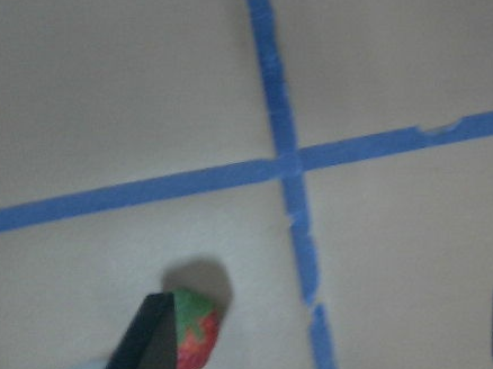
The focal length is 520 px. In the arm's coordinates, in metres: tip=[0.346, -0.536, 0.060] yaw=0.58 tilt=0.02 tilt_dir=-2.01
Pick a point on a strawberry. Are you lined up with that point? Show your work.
Strawberry: at (198, 339)
Spot straight below the gripper: (323, 236)
Error right in the image ~ -0.050 m
Error up in the image ~ -0.032 m
Image right, in the arm's axes = (cos(yaw), sin(yaw)) = (cos(0.58), sin(0.58)) = (0.836, 0.548)
Image up, in the arm's axes = (-sin(yaw), cos(yaw)) = (-0.548, 0.836)
Move = error right * image right + error up * image up = -0.050 * (0.836, 0.548) + (-0.032) * (-0.548, 0.836) = (-0.024, -0.054) m
New position = tip + move = (0.346, -0.536) + (-0.024, -0.054) = (0.322, -0.590) m
Length of the move = sqrt((-0.024)**2 + (-0.054)**2) = 0.059 m
Lined up (within 0.02 m)? 0.059 >= 0.02, so no
